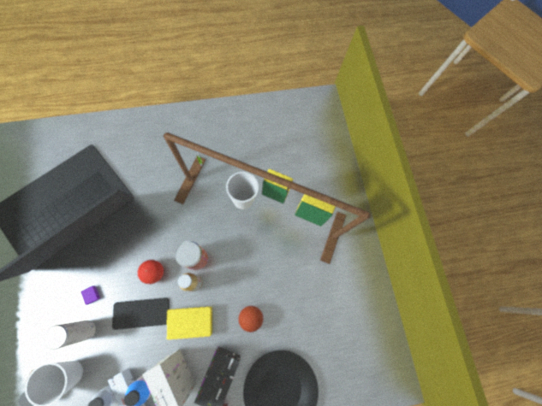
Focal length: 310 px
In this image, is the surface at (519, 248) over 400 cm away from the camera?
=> no
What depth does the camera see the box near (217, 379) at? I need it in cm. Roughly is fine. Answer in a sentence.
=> The z-distance from the camera to the box near (217, 379) is 73 cm.
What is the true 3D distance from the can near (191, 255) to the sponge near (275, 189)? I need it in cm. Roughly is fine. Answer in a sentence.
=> From the can near (191, 255) to the sponge near (275, 189) it is 27 cm.
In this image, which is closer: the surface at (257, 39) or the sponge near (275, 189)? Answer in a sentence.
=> Between the surface at (257, 39) and the sponge near (275, 189), the one more in the foreground is the sponge near (275, 189).
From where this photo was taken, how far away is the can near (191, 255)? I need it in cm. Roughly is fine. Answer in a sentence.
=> Looking through the camera, the can near (191, 255) is about 76 cm away.
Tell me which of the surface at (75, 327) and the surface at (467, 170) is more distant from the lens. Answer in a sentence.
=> Between the surface at (75, 327) and the surface at (467, 170), the more distant from the lens is the surface at (467, 170).
